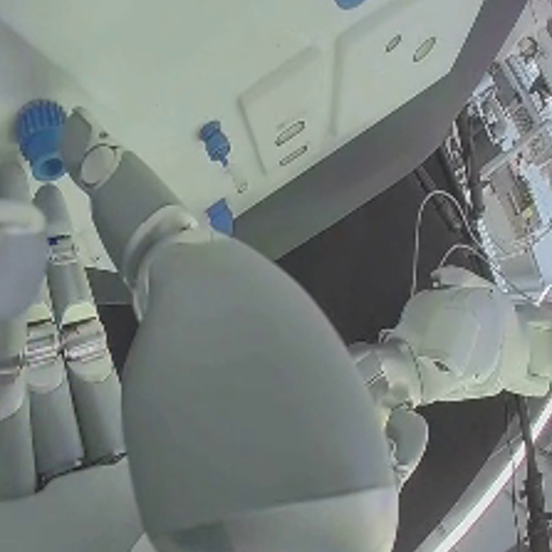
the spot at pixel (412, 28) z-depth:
20.4 centimetres
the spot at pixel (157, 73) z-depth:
12.3 centimetres
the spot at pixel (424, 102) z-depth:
37.7 centimetres
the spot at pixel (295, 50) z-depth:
17.1 centimetres
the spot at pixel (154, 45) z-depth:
10.7 centimetres
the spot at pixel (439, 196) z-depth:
78.3 centimetres
